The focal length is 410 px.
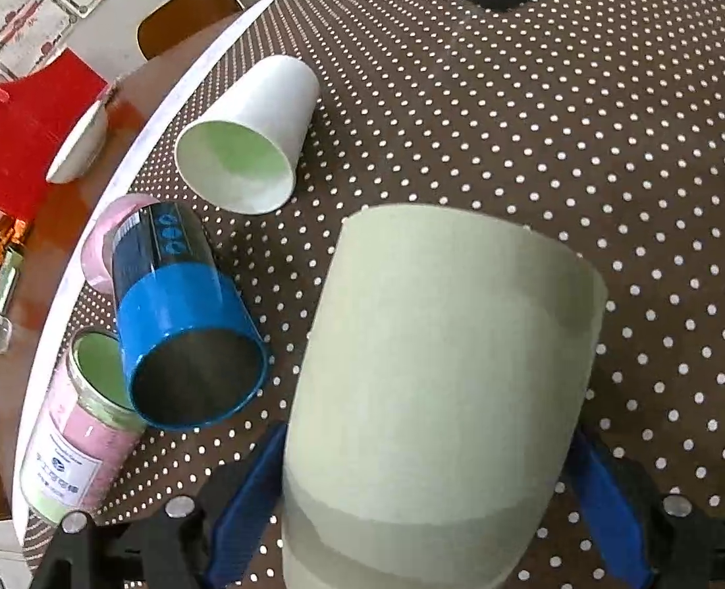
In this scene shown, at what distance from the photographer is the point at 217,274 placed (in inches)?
7.28

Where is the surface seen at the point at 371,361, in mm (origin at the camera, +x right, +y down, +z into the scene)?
(2, 13, 81)

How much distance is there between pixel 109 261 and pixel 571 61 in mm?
308

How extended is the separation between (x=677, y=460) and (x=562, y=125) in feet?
0.527

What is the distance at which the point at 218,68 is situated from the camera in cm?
41.6

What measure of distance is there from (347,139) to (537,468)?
8.31 inches

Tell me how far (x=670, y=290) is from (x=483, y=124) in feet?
0.412

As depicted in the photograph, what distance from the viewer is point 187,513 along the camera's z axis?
72 millimetres

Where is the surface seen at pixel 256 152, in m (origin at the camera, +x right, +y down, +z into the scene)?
(-0.067, -0.087, 0.235)

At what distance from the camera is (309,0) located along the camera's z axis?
0.394 m

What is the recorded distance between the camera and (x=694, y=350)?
0.357 ft

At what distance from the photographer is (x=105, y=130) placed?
57.8 cm

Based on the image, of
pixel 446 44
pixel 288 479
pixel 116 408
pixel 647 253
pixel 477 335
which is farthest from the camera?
pixel 446 44

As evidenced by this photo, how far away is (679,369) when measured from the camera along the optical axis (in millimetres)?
110

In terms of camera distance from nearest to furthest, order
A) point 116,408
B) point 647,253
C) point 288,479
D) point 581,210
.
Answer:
point 288,479, point 647,253, point 581,210, point 116,408

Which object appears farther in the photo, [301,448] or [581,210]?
[581,210]

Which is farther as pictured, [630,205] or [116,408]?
[116,408]

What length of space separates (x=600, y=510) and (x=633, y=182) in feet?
0.454

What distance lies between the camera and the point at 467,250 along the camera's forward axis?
0.076m

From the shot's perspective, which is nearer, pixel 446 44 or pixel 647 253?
pixel 647 253

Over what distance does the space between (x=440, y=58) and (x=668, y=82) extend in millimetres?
145

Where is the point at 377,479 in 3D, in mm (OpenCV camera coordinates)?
(2, 38, 77)

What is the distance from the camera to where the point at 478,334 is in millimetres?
74
